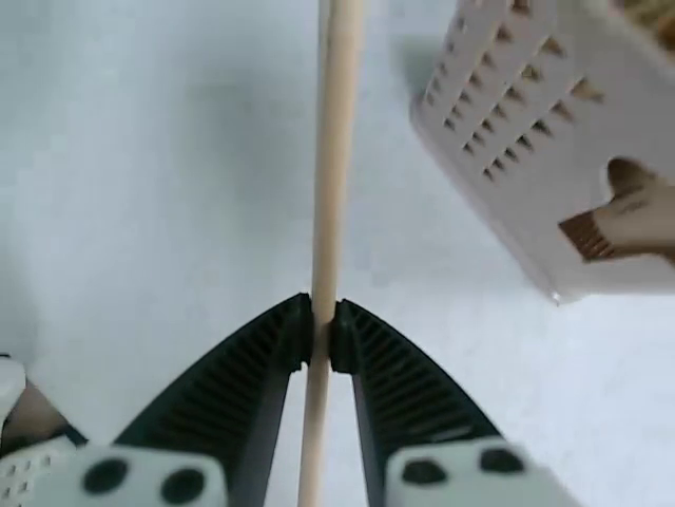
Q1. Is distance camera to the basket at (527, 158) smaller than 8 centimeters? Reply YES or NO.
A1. NO.

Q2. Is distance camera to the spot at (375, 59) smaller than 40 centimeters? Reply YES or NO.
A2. YES.

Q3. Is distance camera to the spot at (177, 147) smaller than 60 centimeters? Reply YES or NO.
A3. YES.

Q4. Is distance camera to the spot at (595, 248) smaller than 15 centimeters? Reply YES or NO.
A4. NO.

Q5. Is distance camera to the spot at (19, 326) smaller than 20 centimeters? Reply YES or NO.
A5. NO.

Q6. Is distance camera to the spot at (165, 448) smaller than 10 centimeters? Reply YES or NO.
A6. YES.

